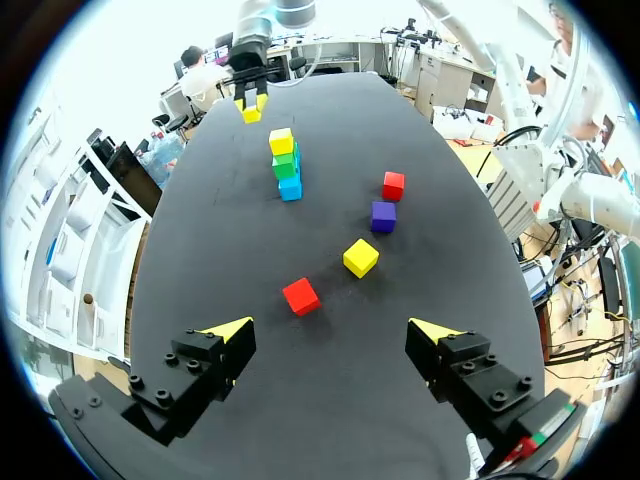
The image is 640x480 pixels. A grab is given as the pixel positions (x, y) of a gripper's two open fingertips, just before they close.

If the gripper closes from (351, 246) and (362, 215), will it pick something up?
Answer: No

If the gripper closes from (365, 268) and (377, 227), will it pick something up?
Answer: No

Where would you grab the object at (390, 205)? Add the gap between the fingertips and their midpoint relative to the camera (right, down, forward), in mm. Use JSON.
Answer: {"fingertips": [[362, 220], [399, 221]], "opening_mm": 53, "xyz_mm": [72, -33, 287]}

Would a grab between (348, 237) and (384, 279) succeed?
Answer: Yes

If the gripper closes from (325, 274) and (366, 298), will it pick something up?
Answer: No

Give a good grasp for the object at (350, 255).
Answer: [[340, 251], [380, 272]]

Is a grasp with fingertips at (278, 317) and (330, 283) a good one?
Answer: Yes

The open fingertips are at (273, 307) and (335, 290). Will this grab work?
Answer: Yes

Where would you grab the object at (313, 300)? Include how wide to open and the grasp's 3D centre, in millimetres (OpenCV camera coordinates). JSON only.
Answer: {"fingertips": [[285, 309], [322, 289]], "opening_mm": 52, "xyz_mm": [-30, 65, 242]}

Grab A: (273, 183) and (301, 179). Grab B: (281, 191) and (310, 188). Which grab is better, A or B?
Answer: A

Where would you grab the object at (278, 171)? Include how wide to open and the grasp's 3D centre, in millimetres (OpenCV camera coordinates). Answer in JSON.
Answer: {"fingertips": [[263, 169], [302, 140]], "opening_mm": 82, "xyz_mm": [-70, -139, 296]}

